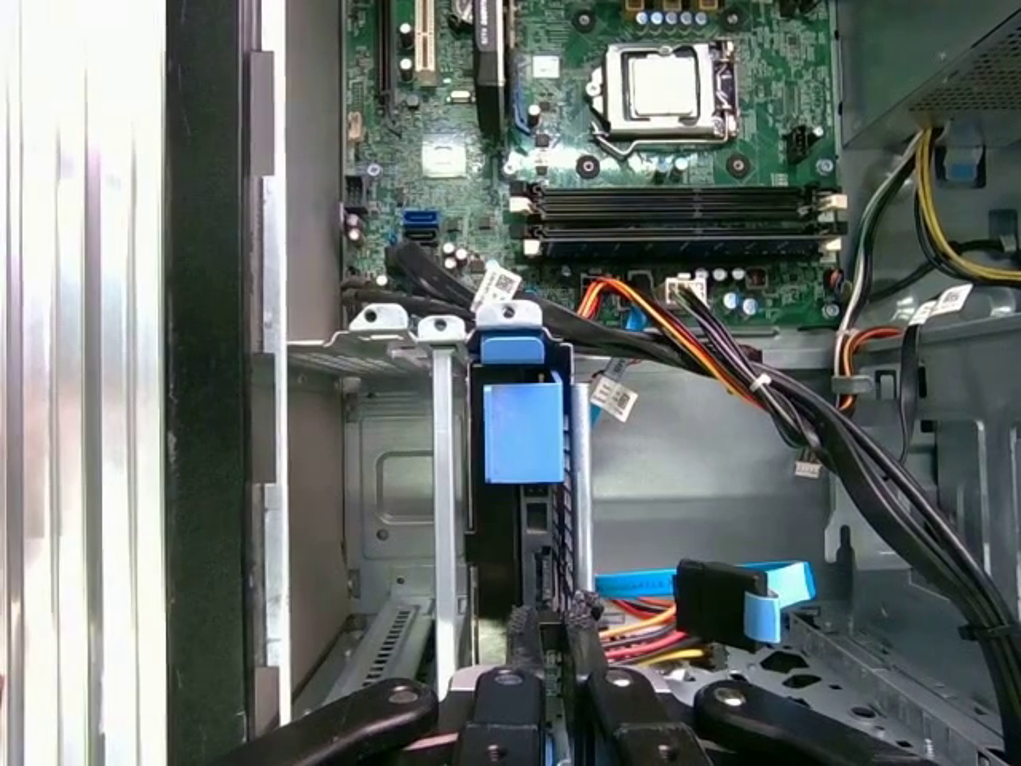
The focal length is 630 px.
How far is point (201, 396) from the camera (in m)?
0.147
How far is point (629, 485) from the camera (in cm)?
32.3
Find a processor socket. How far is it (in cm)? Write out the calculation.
Pixel: (654, 94)
Edges: (590, 103), (736, 91)
Size in pixels = √((736 − 590)² + (103 − 91)²) = 146 px
True size ≈ 7.4 cm
Depth = focal length × true size / size in pixels = 630 × 7.4 / 146 = 31.9 cm
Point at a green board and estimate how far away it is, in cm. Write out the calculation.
Pixel: (426, 142)
Edges: (346, 153), (835, 153)
Size in pixels = 835 − 346 = 489 px
True size ≈ 24.3 cm
Depth = focal length × true size / size in pixels = 630 × 24.3 / 489 = 31.3 cm
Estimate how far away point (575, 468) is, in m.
0.175
